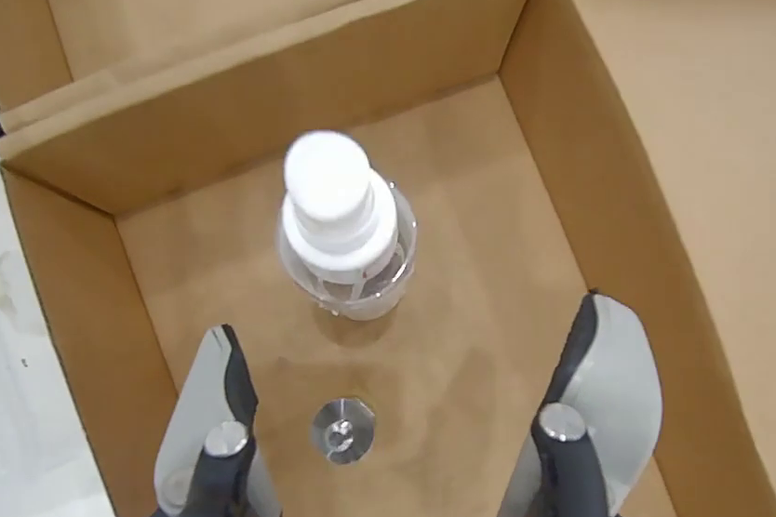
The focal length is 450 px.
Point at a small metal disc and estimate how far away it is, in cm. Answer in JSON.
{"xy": [340, 432], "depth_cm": 21.0}
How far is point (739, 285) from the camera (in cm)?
16.0
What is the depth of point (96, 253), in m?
0.186
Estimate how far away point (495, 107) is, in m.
0.221
